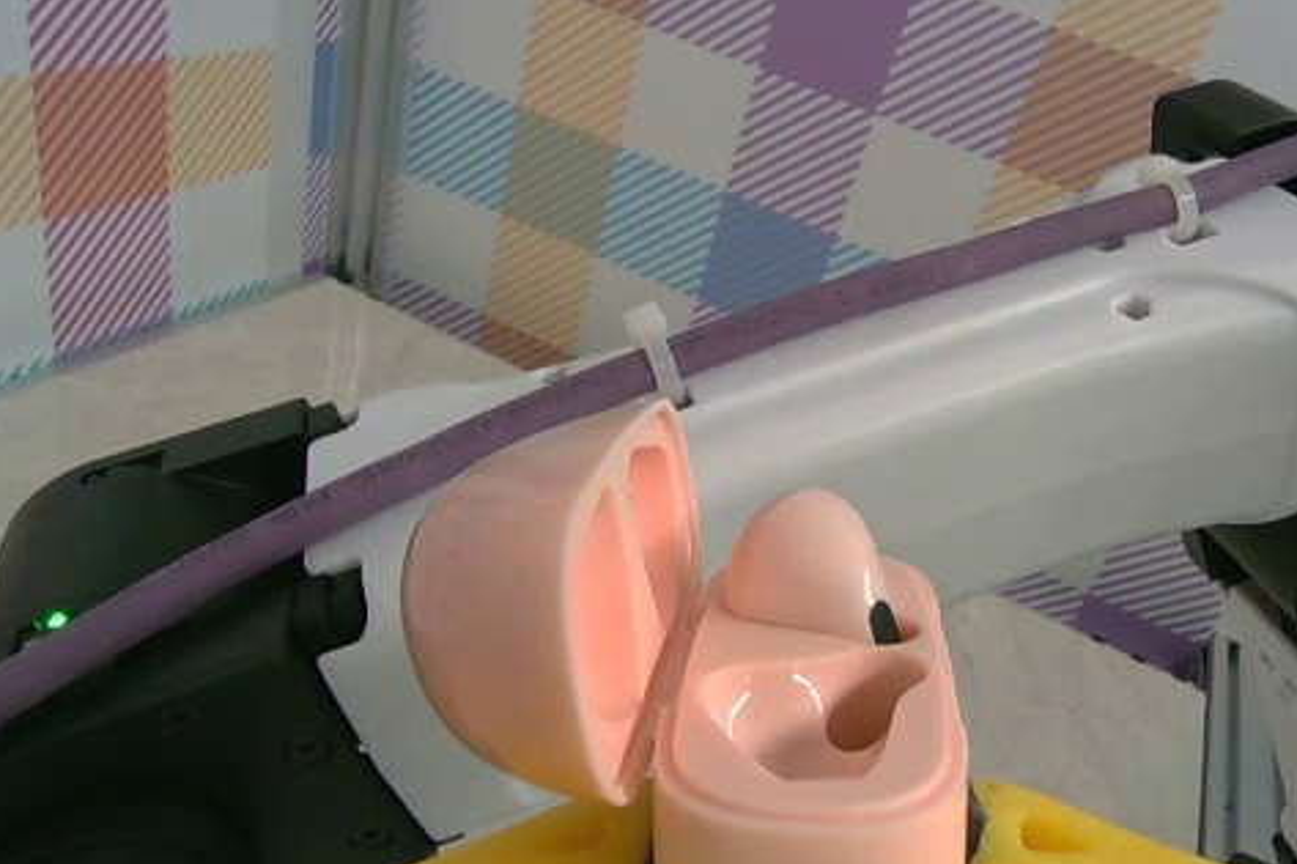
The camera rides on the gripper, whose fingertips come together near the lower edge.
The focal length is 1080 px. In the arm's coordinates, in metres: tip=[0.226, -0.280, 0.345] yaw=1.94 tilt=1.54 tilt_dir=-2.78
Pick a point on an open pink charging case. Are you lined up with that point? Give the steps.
Open pink charging case: pixel (807, 859)
Where the gripper would land if lowered straight down: (813, 844)
Error right in the picture ≈ -0.007 m
Error up in the picture ≈ -0.023 m
Picture right, in the arm's axes = (cos(yaw), sin(yaw)) = (cos(1.94), sin(1.94)) = (-0.361, 0.933)
Picture up, in the arm's axes = (-sin(yaw), cos(yaw)) = (-0.933, -0.361)
Move = error right × picture right + error up × picture up = -0.007 × (-0.361, 0.933) + (-0.023) × (-0.933, -0.361) = (0.024, 0.002) m
Target = tip + move = (0.226, -0.280) + (0.024, 0.002) = (0.250, -0.278) m
Distance to move = √(0.024² + 0.002²) = 0.024 m
Lined up (within 0.02 m)? 0.024 ≥ 0.02, so no
